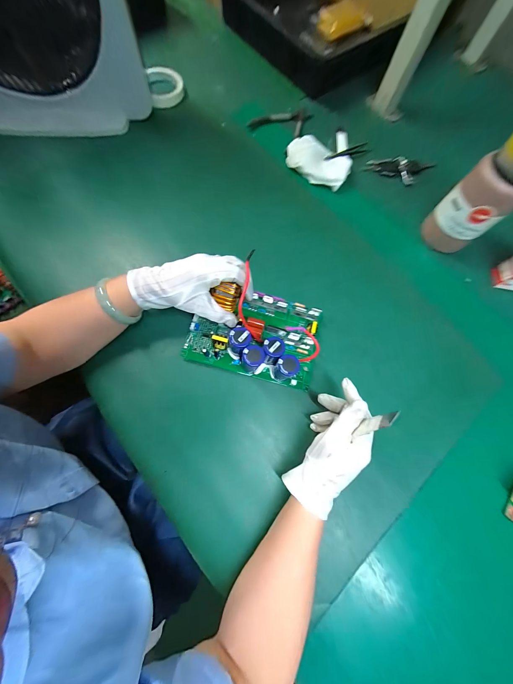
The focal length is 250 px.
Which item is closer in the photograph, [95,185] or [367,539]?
[367,539]

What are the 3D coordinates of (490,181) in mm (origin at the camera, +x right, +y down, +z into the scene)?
(351, -240, 369)

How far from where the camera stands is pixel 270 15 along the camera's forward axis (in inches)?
19.85

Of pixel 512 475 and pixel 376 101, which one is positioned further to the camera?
pixel 376 101

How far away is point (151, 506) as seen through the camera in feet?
1.219

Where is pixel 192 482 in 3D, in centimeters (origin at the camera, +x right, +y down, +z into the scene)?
(-8.7, 19.1, 33.6)

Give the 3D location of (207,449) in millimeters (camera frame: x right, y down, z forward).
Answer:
(-69, 152, 350)

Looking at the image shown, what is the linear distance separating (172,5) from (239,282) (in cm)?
70.6

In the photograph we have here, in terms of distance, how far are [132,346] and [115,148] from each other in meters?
0.425

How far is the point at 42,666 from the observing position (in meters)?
0.168

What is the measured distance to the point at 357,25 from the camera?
2.003 feet

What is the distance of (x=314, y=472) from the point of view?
285 millimetres

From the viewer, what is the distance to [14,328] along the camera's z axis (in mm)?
310

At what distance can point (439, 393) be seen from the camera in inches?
15.44

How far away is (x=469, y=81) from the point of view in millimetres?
652

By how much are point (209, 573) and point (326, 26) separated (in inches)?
44.33

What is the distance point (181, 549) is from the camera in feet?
1.212

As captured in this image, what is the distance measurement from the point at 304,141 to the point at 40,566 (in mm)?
677

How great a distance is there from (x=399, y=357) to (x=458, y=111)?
0.801 metres

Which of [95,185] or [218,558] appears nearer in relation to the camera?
[218,558]

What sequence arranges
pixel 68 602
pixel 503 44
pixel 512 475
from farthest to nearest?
pixel 503 44
pixel 512 475
pixel 68 602

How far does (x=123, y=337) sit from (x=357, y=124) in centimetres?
68.1

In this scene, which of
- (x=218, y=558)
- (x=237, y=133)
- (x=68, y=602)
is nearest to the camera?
(x=68, y=602)
